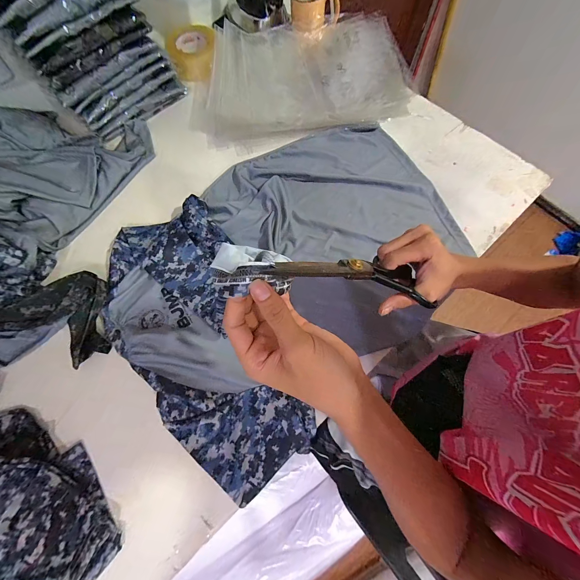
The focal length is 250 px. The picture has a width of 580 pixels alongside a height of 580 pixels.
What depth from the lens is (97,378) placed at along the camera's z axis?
41.8 centimetres

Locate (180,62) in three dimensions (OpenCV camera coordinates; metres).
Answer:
(-0.264, -0.549, 0.604)

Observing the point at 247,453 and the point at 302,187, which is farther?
the point at 302,187

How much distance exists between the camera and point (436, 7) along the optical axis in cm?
117.4

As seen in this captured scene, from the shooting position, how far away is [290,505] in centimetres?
94.4

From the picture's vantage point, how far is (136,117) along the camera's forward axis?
0.577 m

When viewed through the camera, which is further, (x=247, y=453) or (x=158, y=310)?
(x=158, y=310)

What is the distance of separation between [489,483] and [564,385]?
0.372ft

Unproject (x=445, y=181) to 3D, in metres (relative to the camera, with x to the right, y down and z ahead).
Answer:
(0.312, -0.219, 0.504)

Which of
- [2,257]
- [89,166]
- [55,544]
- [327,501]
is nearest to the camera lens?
[55,544]

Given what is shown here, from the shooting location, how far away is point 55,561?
0.330m

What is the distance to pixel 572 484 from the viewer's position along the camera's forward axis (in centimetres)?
19.1

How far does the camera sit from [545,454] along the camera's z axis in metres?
0.219

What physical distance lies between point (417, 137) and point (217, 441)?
0.706m

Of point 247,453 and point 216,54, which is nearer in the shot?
point 247,453

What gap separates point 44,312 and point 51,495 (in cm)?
27.9

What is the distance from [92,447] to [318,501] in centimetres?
88.8

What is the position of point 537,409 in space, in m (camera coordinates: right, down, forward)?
(0.225, 0.109, 0.228)

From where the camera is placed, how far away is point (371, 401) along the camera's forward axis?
20.6 centimetres

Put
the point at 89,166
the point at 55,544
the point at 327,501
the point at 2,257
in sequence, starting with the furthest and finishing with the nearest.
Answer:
the point at 327,501
the point at 89,166
the point at 2,257
the point at 55,544

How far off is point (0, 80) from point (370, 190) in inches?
31.15

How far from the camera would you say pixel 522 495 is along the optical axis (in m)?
0.193

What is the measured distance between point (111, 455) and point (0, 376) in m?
0.243
